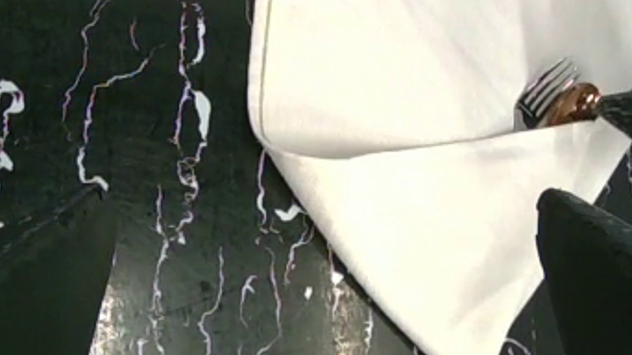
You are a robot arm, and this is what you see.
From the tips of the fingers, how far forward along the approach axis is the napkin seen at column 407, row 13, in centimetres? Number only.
28.4

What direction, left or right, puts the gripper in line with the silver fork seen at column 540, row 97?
right

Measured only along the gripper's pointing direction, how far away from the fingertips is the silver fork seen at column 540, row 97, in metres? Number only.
0.277

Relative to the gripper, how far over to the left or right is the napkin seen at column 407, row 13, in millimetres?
right by 46

